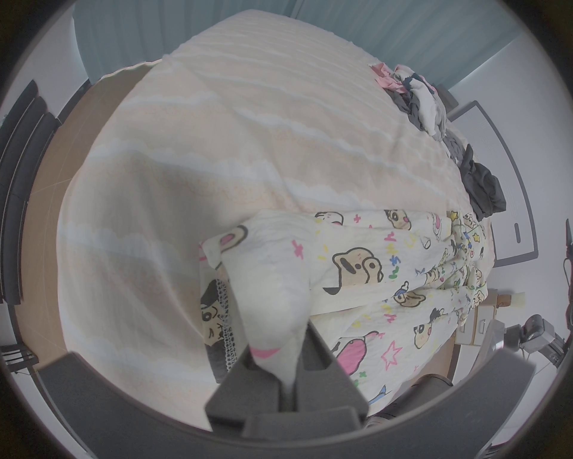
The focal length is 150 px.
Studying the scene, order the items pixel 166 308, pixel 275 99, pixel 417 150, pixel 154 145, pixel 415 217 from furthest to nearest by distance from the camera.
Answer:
pixel 417 150
pixel 415 217
pixel 275 99
pixel 154 145
pixel 166 308

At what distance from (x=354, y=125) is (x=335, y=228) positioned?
0.160m

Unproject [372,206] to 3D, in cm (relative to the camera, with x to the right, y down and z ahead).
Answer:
(8.7, -2.4, 14.4)

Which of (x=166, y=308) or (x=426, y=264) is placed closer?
(x=166, y=308)

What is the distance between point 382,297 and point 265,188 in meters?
0.155

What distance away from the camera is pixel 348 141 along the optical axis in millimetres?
167

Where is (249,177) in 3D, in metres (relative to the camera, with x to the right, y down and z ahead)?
(-0.028, -0.039, 0.112)

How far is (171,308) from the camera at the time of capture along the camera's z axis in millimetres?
76

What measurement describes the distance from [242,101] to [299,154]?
0.092 meters

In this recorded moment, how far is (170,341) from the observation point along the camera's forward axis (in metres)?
0.070

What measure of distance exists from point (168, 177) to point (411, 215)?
0.962 ft

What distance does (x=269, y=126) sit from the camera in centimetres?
13.5

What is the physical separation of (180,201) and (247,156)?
0.203 ft

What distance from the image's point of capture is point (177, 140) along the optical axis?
10.3 centimetres

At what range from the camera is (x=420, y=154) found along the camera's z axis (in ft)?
0.796

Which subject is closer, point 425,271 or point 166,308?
point 166,308

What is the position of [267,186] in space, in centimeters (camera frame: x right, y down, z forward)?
(-1.4, -3.2, 11.3)

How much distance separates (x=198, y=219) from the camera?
0.313 ft

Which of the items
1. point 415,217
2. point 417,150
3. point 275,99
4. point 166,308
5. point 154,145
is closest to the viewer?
point 166,308

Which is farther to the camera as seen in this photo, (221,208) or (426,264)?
(426,264)

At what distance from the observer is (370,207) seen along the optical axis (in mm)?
142

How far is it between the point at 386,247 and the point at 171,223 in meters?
0.200

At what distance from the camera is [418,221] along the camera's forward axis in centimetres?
19.4
